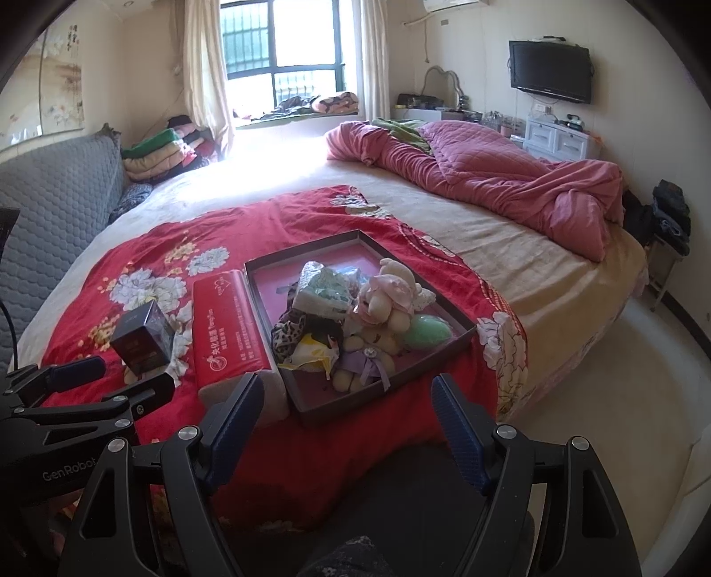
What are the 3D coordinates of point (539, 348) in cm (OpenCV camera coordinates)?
(28.5, 6.7, 34.0)

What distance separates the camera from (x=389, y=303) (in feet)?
0.86

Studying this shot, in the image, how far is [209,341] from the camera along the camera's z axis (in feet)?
0.77

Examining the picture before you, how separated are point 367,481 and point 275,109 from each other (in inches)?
145.43

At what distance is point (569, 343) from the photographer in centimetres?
37.6

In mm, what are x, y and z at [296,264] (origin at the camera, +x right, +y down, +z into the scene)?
(-94, -69, 473)

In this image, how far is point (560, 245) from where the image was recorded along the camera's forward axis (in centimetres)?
51.7

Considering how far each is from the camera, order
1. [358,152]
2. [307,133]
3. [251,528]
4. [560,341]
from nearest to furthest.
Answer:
[251,528]
[560,341]
[358,152]
[307,133]

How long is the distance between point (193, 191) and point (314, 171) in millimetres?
573

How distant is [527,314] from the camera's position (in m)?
0.36

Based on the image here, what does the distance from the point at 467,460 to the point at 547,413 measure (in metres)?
0.82

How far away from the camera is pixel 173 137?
1378 millimetres

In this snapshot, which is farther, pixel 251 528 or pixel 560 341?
pixel 560 341

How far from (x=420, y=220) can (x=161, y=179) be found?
1825 millimetres

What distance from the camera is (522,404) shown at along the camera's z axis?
1.184 feet

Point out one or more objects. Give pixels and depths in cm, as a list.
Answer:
- plush bear (382,306): 25.8 cm

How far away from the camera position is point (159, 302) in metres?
0.43

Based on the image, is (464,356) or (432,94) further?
(432,94)
